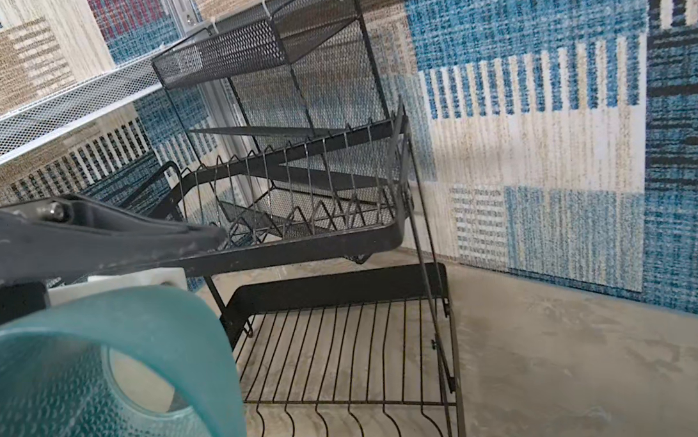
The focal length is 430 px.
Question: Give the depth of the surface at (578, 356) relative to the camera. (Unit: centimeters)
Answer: The camera is 49.2 centimeters from the surface at (578, 356).

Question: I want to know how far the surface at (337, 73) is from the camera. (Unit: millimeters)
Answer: The surface at (337, 73) sits about 636 millimeters away.

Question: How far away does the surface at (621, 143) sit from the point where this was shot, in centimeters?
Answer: Somewhere near 50.2 centimeters.

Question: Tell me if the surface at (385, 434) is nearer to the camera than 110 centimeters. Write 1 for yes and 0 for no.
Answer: 1

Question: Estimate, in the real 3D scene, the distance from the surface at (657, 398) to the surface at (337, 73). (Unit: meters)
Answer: Roughly 0.475 meters in a straight line.

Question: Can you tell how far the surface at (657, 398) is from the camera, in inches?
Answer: About 17.4 inches.

